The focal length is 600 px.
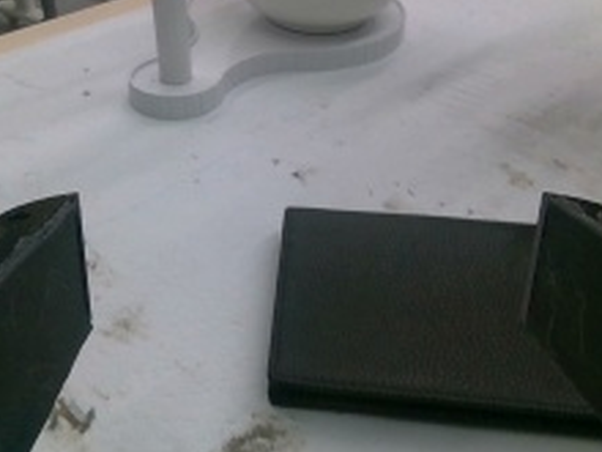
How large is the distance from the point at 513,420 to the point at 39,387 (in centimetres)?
17.9

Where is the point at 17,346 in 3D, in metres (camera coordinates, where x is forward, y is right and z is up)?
(0.072, -0.035, -0.015)

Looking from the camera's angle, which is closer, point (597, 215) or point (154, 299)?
point (597, 215)

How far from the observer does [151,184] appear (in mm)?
301

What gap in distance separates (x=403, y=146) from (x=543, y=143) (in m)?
0.082

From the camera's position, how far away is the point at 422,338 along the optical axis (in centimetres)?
21.6

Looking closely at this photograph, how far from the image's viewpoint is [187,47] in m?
0.350

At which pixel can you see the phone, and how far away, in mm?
[439,305], 229 mm

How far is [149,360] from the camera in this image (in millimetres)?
219

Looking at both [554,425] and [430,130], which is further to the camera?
[430,130]

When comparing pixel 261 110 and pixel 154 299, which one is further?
pixel 261 110

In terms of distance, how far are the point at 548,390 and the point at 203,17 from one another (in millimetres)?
352

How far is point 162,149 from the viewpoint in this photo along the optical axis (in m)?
0.326

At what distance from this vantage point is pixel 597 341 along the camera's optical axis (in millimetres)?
91

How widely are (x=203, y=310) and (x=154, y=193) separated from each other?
0.083 meters

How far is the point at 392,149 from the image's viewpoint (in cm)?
33.9

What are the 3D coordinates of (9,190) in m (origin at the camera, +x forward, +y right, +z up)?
(0.291, -0.148, 0.018)

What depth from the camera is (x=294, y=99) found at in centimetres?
37.7
